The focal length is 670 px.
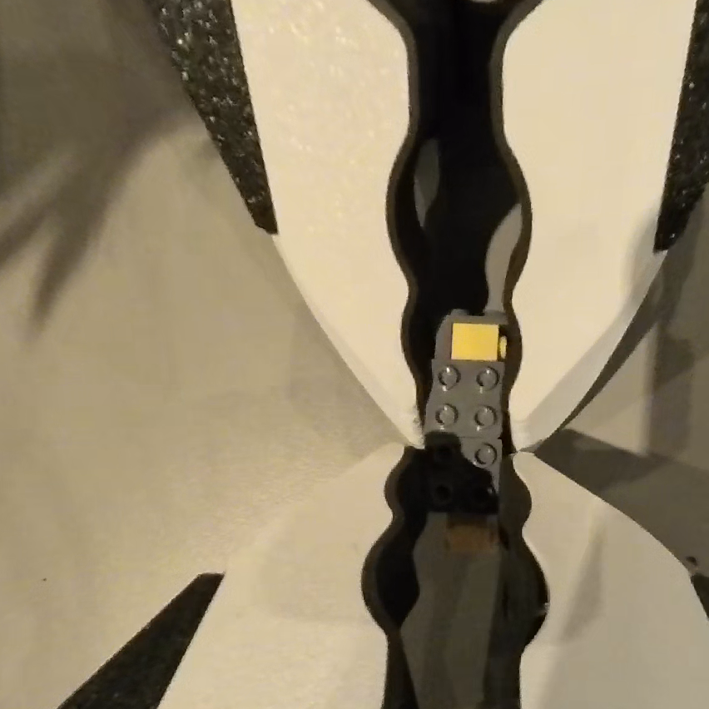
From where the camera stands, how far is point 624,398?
0.152m

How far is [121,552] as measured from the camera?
0.173 metres

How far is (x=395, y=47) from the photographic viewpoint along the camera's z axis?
0.370 ft

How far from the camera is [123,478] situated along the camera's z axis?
0.581 feet

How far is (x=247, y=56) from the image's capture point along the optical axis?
0.393ft

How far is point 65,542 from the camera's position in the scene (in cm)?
17.7

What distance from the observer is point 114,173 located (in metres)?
0.197
